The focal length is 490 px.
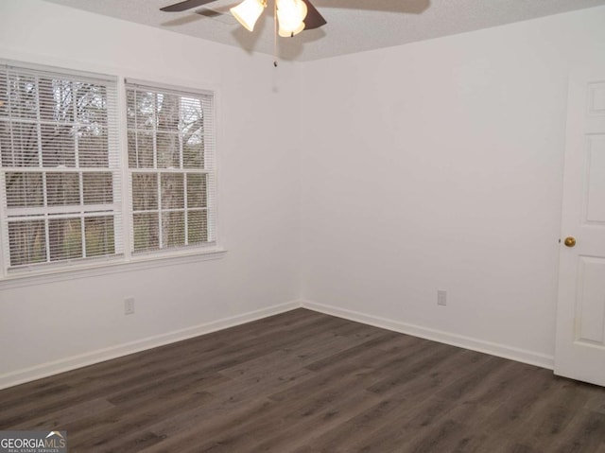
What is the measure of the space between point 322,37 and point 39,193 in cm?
250

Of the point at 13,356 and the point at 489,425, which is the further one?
the point at 13,356

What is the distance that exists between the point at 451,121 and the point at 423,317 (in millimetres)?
1710

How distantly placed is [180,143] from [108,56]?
0.86m

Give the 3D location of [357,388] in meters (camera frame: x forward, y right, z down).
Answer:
(3.28, 0.37, 1.09)

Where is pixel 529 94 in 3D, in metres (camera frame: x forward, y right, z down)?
(3.59, 1.68, -0.98)

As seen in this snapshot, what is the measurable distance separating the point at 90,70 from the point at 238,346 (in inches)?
95.1

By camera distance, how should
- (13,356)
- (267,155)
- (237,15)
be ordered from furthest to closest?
1. (267,155)
2. (13,356)
3. (237,15)

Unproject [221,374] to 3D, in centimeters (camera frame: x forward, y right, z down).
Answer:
(351, -58, 106)

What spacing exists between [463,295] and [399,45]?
223 cm

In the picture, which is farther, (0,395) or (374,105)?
(374,105)

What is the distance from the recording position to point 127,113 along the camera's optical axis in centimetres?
377

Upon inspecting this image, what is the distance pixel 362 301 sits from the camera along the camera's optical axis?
4.77 metres

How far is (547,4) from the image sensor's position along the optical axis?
321cm

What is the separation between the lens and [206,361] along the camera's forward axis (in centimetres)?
374

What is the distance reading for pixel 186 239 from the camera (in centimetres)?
426

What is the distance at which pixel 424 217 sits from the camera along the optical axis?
425 cm

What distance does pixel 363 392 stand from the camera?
10.5ft

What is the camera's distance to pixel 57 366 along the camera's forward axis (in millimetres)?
3488

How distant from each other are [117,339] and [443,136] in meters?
3.11

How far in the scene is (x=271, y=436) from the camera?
267 centimetres

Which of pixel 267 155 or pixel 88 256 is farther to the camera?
pixel 267 155

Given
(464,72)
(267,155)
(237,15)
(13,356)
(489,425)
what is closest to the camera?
(237,15)
